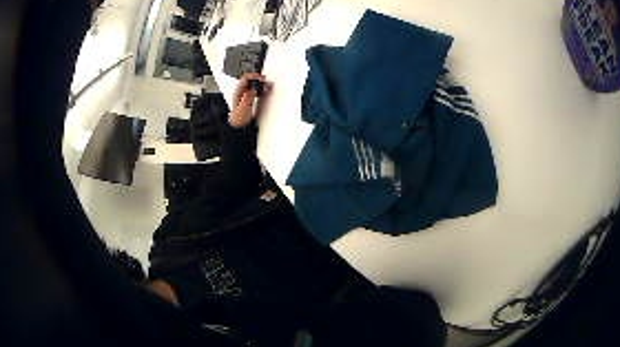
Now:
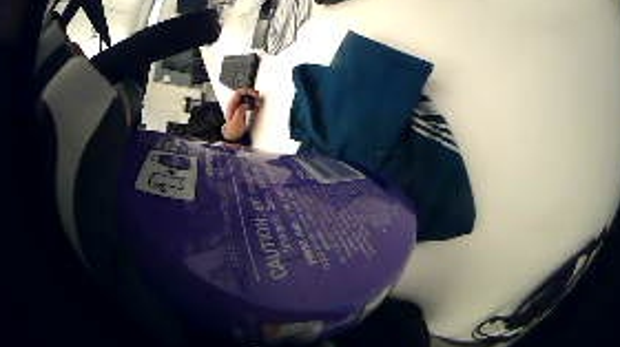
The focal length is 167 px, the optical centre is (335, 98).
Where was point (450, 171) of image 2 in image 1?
[472, 141]
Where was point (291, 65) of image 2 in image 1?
[302, 48]
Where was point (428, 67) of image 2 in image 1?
[448, 41]
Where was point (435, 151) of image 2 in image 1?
[457, 121]
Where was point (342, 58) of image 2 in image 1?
[359, 37]
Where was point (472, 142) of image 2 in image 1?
[490, 115]
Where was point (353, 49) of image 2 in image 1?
[372, 27]
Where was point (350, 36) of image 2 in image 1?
[369, 15]
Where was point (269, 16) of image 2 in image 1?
[277, 3]
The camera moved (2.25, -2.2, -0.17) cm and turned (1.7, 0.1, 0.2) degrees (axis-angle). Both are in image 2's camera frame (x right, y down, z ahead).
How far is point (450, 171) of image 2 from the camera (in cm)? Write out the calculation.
In image 1: (472, 141)
Lens distortion: too large to triangulate
Depth ~ 11.9 cm
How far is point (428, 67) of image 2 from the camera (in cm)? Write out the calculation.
In image 1: (448, 41)
Lens distortion: too large to triangulate
Depth ~ 13.6 cm
